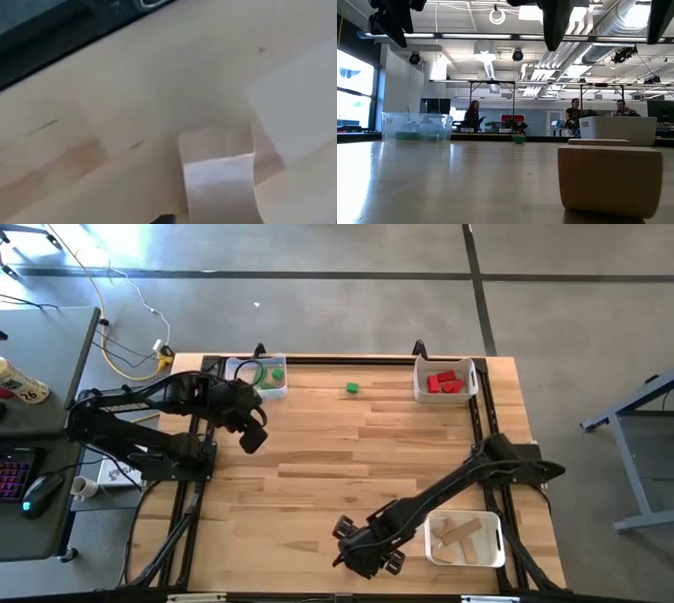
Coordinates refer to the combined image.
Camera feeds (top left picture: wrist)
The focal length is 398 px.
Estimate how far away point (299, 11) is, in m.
0.195
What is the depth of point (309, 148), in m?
0.194
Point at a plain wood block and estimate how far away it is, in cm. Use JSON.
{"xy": [224, 196], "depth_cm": 16.9}
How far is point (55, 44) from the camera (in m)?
0.178
